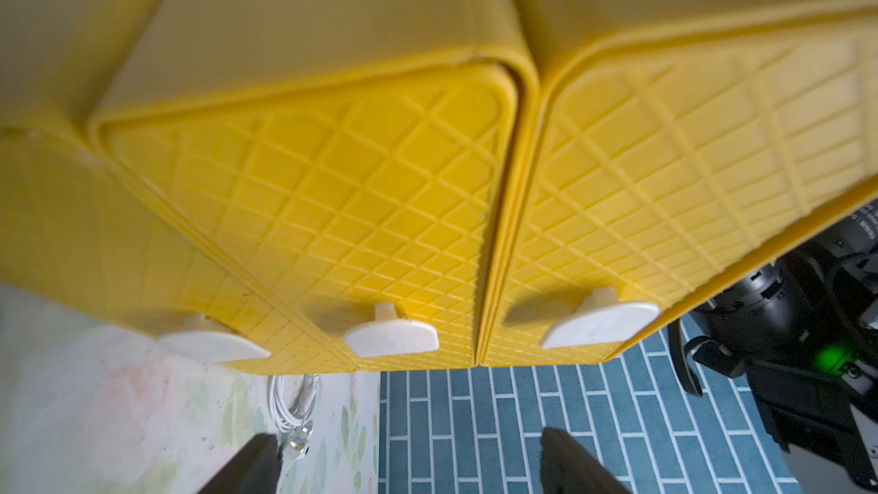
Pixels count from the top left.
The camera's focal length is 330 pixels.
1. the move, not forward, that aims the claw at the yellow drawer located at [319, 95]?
Move the gripper 1.4 centimetres left and 8.5 centimetres up.
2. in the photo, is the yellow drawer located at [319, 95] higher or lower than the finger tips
The yellow drawer located at [319, 95] is higher in the photo.
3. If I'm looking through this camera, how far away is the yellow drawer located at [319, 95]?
The depth is 4.9 centimetres.
